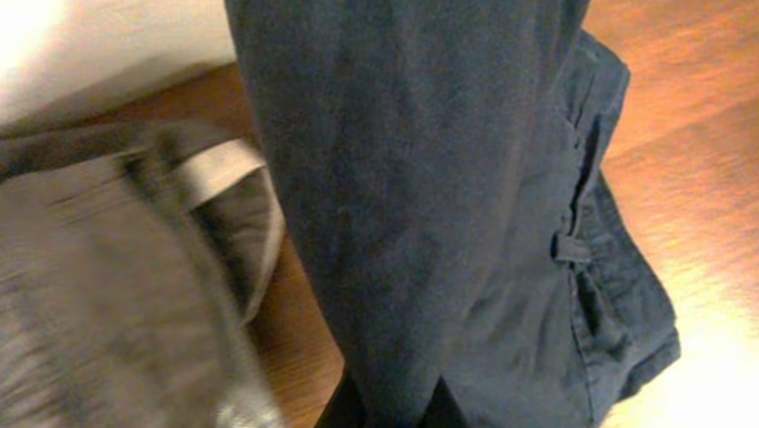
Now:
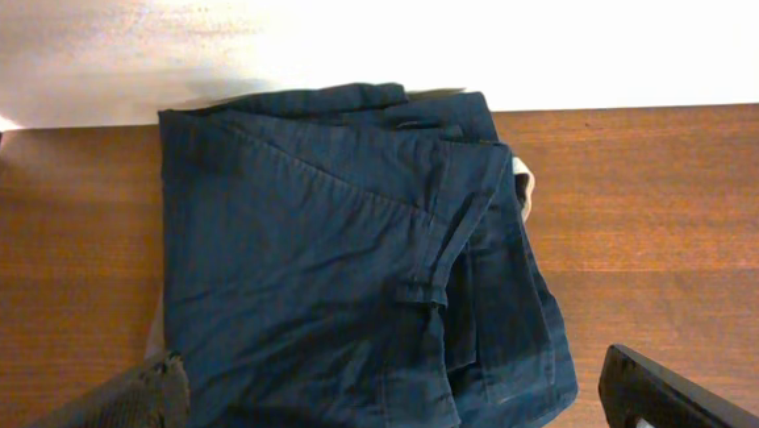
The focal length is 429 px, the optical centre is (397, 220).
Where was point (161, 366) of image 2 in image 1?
on the gripper
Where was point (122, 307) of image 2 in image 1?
out of view
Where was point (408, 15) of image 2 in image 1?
out of view
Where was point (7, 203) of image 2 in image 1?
out of view
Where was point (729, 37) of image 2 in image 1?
out of view
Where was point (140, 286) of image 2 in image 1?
out of view
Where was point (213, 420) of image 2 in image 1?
out of view
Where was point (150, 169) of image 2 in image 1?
out of view
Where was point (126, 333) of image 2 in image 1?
out of view
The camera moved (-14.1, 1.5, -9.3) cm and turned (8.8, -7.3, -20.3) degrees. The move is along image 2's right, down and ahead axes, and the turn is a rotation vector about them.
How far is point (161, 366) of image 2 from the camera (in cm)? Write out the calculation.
In image 1: it moves with the camera, so can't triangulate
Depth by eye ~ 8.6 cm
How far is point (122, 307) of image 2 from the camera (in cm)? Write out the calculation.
In image 1: out of view, so can't triangulate
Depth by eye ~ 37.7 cm
